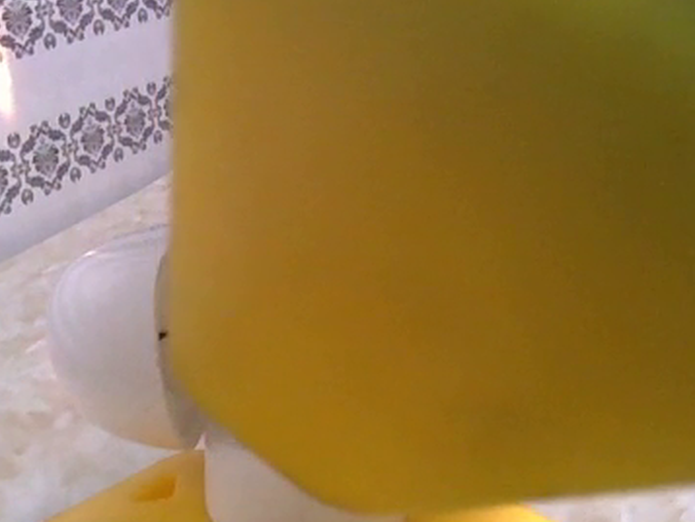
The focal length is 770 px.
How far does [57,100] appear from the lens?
2.303 feet

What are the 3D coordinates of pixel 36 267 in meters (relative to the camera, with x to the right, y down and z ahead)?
(-0.277, 0.006, 0.664)

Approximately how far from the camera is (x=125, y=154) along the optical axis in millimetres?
794

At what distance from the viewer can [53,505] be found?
1.406ft

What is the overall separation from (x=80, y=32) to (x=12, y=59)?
8.1 centimetres

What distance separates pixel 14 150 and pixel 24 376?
0.244 m

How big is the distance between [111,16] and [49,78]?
0.096 m

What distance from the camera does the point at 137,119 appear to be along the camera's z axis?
2.614 feet

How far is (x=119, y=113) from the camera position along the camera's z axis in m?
0.776

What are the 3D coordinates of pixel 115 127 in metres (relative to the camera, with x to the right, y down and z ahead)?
(-0.240, -0.138, 0.774)

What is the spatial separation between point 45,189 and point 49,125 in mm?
61

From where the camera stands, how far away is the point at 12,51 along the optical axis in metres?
0.649

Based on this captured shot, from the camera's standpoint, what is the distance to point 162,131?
836 millimetres

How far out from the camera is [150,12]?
0.777m

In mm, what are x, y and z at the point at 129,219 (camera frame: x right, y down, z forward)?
(-217, -42, 748)

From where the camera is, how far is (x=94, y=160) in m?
0.760

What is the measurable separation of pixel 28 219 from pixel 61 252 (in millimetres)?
52
